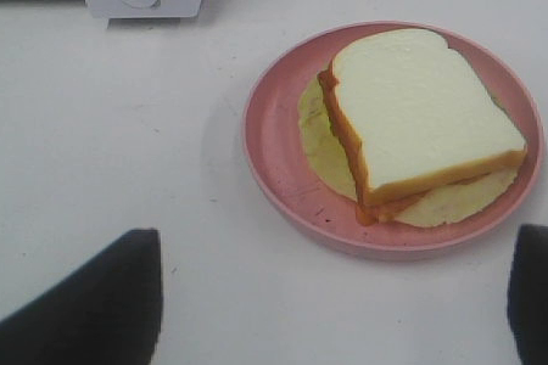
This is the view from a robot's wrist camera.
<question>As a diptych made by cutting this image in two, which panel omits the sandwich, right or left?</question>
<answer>Left.</answer>
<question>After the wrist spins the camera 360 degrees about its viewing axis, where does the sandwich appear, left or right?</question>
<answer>Right.</answer>
